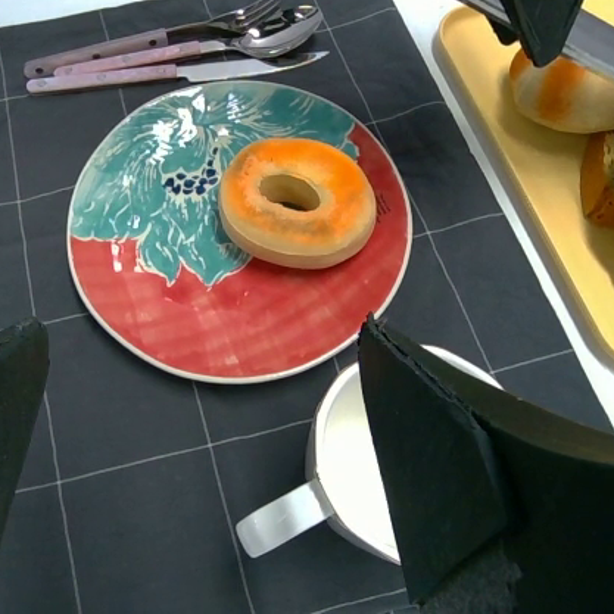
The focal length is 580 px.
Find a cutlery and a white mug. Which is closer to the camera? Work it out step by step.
Cutlery: at (242, 68), depth ≈ 44.6 cm
White mug: at (309, 504), depth ≈ 22.7 cm
Comparison: 22.7 < 44.6
Answer: white mug
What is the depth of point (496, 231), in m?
0.379
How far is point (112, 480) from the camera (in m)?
0.323
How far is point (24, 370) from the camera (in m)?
0.127
